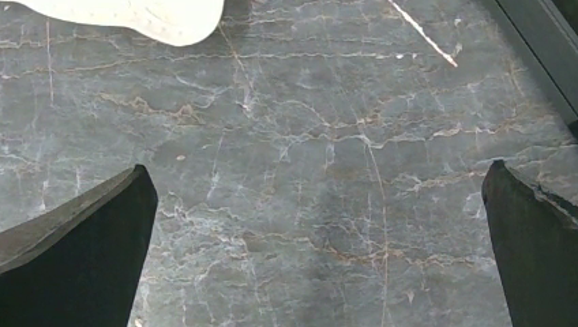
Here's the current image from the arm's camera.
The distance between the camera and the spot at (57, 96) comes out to 28.6 cm.
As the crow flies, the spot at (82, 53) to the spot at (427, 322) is 20.4 cm.
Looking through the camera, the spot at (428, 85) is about 27.8 cm away.
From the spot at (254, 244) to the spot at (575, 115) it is 15.5 cm.
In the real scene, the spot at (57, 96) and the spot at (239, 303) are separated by 13.0 cm, point to point.
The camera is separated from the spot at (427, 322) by 25.9 cm.
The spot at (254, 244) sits 26.9 cm from the camera.
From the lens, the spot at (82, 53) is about 28.9 cm away.
